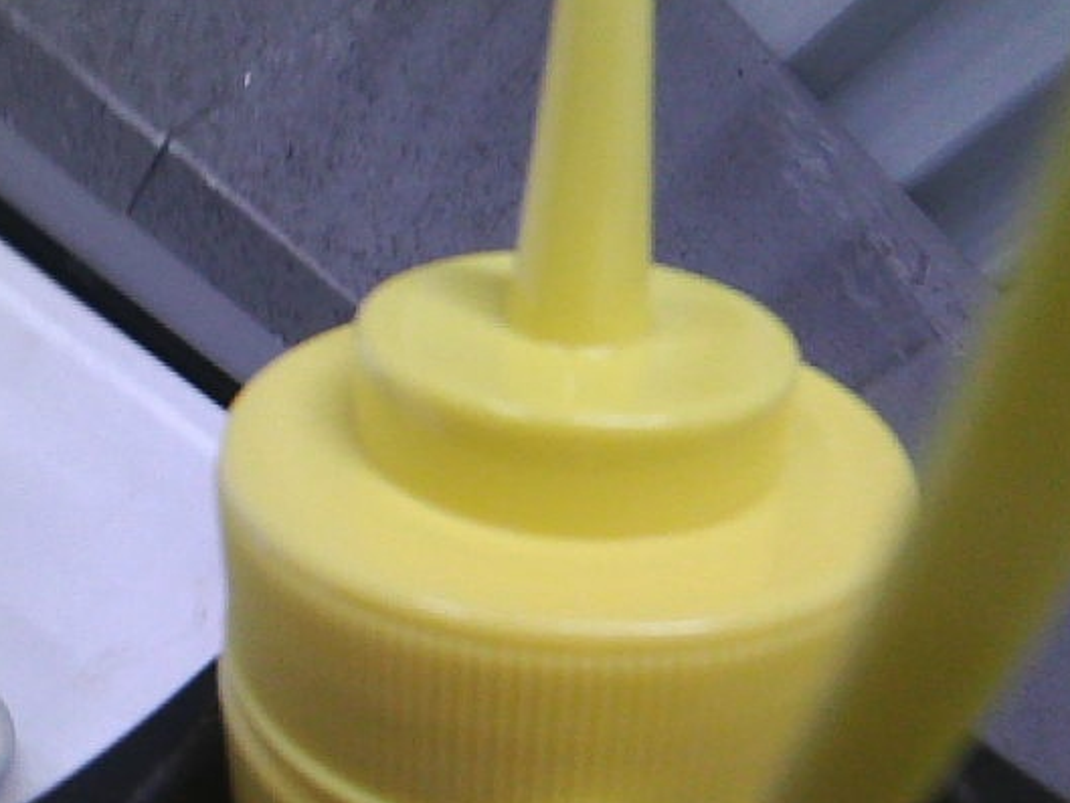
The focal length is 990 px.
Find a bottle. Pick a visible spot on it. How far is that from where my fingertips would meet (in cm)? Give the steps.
Where the fingertips would meet: at (561, 713), depth: about 11.7 cm
Bottle: at (563, 528), depth: about 6.9 cm
Ahead = object depth - fingertip depth = 6.9 - 11.7 = -4.8 cm
Right of the fingertips: about -0.1 cm
Down from the fingertips: about -2.6 cm
Distance = sqrt(ahead^2 + right^2 + down^2) = sqrt((-4.8)^2 + (-0.1)^2 + (-2.6)^2) = 5.5 cm
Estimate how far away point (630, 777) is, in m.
0.07
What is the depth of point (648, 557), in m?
0.07
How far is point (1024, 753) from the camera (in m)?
0.52
